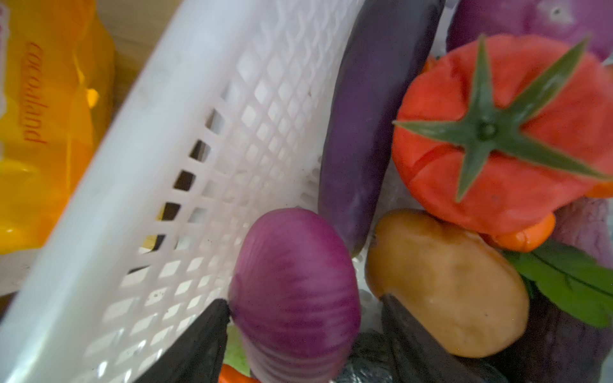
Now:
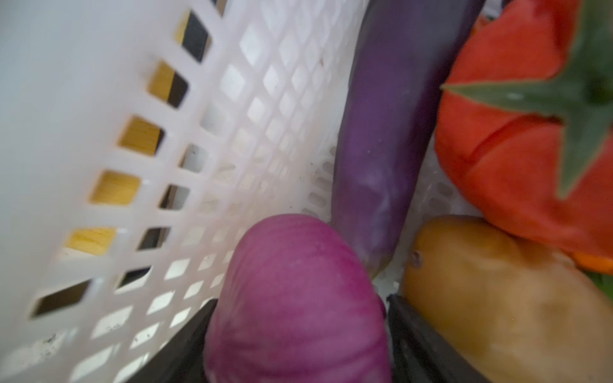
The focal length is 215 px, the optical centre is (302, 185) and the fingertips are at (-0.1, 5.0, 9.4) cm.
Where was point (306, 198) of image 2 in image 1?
[298, 197]
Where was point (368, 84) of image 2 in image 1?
[344, 111]
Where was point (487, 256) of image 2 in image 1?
[418, 234]
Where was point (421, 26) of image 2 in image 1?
[380, 72]
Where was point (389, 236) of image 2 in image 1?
[361, 226]
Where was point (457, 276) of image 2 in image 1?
[399, 249]
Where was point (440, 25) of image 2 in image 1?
[394, 72]
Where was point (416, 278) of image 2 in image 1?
[374, 254]
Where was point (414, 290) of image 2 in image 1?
[374, 263]
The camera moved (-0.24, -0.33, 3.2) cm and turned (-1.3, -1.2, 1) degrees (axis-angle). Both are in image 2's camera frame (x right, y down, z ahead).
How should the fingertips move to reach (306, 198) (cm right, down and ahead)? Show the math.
In image 1: (298, 197)
Lens distortion: small
With the camera's turn undone = (298, 197) rotated by (1.3, 1.2, -1) degrees = (303, 192)
Parallax in y = 192 - 198 = -6 px, too small to triangulate
Estimated depth ≈ 11.9 cm
Right of the camera = (x - centre x) * depth / focal length = (306 - 302) * 11.9 / 215 = 0.2 cm
Down from the camera = (y - centre y) * depth / focal length = (198 - 185) * 11.9 / 215 = 0.7 cm
From the fingertips = (right, down, depth) - fingertips = (0.2, 0.7, 11.9) - (-0.1, 5.0, 9.4) = (0.3, -4.3, 2.5) cm
Is that point where the fingertips would close? no
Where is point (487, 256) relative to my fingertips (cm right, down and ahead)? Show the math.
In image 1: (418, 234)
Lens distortion: small
With the camera's turn undone = (418, 234) rotated by (1.3, 1.2, -1) degrees = (424, 227)
Parallax in x = 424 - 487 = -63 px
Pixels from centre = 424 - 302 = 122 px
Depth = (focal length * move right - pixels from centre * move ahead) / parallax = (215 * (-0.24) - 122 * 3.2) / (-63) = (-51.6 - 390.4) / (-63) = -442 / (-63) = 7.0 cm
Right of the camera = (x - centre x) * depth / focal length = (487 - 302) * 7.0 / 215 = 6.0 cm
Down from the camera = (y - centre y) * depth / focal length = (256 - 185) * 7.0 / 215 = 2.3 cm
From the fingertips = (right, down, depth) - fingertips = (6.0, 2.3, 7.0) - (-0.1, 5.0, 9.4) = (6.1, -2.7, -2.4) cm
Is that point where the fingertips would close? no
